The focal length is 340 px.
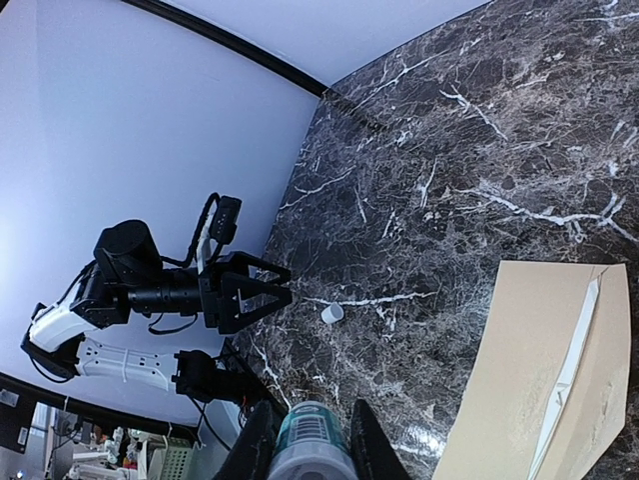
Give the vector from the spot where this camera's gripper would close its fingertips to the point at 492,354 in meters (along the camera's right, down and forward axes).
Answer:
(0.160, 0.048, 0.168)

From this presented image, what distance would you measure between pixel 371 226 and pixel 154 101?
0.608 m

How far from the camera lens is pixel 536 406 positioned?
0.206m

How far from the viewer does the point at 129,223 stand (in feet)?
1.172

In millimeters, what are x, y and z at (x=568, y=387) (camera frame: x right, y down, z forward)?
(193, 109, 189)

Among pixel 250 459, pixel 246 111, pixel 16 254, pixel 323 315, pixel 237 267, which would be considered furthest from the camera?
pixel 246 111

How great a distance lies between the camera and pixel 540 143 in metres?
0.283

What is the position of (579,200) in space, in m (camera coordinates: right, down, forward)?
(0.235, -0.035, 0.233)

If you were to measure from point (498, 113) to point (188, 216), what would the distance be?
0.676 metres

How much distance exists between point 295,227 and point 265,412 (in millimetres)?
634

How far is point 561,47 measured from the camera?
0.276 metres

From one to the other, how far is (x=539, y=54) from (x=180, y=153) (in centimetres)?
74.1

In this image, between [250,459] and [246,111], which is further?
[246,111]

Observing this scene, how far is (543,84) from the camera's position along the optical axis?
0.292m

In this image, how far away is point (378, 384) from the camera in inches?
14.45

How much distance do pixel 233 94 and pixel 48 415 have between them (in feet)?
3.450

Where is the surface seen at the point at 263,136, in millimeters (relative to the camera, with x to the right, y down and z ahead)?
(-123, -270, 856)

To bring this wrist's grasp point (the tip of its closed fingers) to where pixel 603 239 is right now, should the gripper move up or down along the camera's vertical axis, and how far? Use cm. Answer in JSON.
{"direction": "up", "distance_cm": 5.3}

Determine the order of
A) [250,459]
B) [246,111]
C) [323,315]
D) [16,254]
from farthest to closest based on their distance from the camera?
[246,111] → [16,254] → [323,315] → [250,459]

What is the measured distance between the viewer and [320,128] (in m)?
0.787

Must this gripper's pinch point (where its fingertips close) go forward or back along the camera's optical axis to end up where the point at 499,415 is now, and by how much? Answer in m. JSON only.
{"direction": "forward", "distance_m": 0.137}

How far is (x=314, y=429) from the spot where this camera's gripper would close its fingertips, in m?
0.019

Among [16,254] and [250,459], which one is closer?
[250,459]

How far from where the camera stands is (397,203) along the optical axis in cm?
45.5

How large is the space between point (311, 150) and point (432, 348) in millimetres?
581

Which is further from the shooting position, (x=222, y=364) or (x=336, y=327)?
(x=222, y=364)

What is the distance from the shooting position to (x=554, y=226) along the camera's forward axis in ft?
0.821
